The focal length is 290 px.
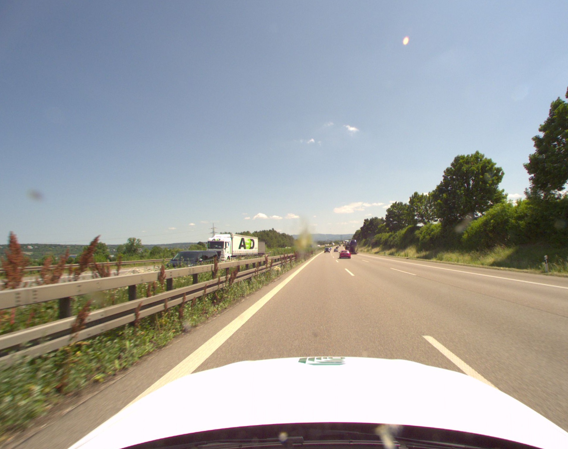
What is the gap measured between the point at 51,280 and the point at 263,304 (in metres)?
4.90

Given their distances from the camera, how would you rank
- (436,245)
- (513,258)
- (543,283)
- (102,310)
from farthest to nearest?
(436,245), (513,258), (543,283), (102,310)

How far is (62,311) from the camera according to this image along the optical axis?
466 centimetres

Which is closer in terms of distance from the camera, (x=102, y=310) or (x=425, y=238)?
(x=102, y=310)

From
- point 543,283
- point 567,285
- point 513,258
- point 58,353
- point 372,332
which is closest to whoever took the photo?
point 58,353

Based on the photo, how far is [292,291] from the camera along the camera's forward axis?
35.1ft

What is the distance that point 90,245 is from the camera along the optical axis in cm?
448

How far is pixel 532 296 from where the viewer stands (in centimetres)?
808

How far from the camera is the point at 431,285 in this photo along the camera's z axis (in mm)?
11300

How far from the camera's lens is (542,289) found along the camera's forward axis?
928 centimetres

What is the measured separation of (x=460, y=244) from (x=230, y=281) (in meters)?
37.2

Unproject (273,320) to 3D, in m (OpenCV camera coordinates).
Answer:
(-0.20, 2.11, 6.27)

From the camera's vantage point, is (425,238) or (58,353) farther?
(425,238)

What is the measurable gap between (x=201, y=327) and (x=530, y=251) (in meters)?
28.5

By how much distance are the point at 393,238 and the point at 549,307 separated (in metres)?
71.4

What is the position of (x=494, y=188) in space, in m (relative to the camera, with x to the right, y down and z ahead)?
(28.85, -4.93, 36.43)

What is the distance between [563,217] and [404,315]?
24696mm

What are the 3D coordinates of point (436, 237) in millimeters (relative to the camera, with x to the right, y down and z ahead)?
(25660, 2200, 45197)

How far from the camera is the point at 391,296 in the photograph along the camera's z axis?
8826 millimetres

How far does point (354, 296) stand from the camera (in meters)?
9.01

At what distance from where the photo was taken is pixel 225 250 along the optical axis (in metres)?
38.8

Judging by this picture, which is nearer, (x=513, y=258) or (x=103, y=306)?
(x=103, y=306)

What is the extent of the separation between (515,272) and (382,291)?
40.0ft
